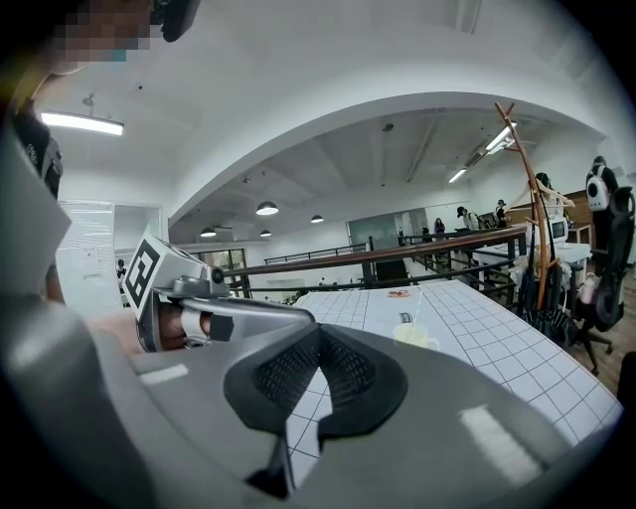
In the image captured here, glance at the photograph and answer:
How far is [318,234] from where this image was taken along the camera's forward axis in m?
5.818

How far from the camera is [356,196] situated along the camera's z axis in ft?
17.836

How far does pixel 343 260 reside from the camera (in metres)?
1.071

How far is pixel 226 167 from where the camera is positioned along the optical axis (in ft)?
4.739

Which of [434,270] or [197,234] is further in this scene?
[197,234]

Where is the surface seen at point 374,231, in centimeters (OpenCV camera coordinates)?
(199.0, -75.2, 537.4)

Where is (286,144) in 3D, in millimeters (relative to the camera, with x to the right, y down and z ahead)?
(-333, -1055, 1288)

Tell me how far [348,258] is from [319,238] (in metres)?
4.786

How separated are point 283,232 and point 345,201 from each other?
2796mm

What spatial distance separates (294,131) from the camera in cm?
113.4

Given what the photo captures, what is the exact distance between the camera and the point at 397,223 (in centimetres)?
514.4

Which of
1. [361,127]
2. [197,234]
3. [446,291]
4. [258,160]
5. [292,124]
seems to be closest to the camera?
[446,291]

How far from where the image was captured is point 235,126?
1.402 metres

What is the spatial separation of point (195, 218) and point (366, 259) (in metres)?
6.110

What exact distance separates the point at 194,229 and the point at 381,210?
6.871 meters

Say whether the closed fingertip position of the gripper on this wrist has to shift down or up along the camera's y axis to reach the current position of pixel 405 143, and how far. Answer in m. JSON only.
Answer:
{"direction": "up", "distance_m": 2.940}

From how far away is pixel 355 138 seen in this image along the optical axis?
3.041 metres

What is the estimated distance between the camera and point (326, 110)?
985 millimetres

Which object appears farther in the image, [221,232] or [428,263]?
[221,232]

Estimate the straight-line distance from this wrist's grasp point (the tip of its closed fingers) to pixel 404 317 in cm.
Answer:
57.3

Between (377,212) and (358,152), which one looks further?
(377,212)

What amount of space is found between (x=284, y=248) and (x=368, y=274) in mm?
5461

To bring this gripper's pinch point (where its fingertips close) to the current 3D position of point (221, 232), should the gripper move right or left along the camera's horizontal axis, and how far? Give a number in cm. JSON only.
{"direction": "left", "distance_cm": 376.7}

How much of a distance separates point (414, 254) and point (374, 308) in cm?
50.6

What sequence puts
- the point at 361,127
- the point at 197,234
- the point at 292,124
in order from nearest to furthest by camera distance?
1. the point at 292,124
2. the point at 361,127
3. the point at 197,234

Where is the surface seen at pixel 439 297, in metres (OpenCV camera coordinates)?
(0.567, 0.221, 0.590)

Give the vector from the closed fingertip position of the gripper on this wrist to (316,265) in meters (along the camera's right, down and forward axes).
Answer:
(-0.023, 0.058, 1.036)
